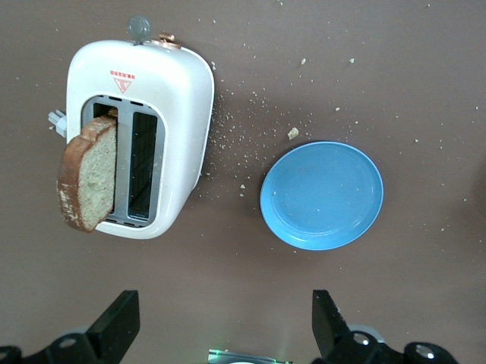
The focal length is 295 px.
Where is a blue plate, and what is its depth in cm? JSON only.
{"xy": [323, 195], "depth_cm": 49.6}
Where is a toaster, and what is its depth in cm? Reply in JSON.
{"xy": [182, 114], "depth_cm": 30.1}
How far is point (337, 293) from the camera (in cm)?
58.9
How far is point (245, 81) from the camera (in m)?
0.433
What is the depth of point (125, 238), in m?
0.560
